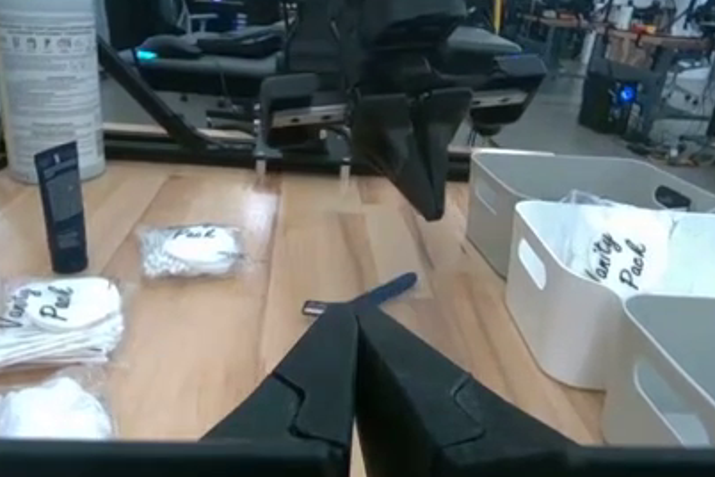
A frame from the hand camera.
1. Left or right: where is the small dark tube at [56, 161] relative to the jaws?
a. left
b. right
a
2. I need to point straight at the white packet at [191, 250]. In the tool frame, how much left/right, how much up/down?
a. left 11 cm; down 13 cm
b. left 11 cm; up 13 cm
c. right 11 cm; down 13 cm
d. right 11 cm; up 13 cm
a
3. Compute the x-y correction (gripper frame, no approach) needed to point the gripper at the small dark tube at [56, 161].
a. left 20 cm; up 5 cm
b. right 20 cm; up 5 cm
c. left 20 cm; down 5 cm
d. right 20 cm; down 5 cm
c
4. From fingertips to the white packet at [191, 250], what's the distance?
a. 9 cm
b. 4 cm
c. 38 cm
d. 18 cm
c
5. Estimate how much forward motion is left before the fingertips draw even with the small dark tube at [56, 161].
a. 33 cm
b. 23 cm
a
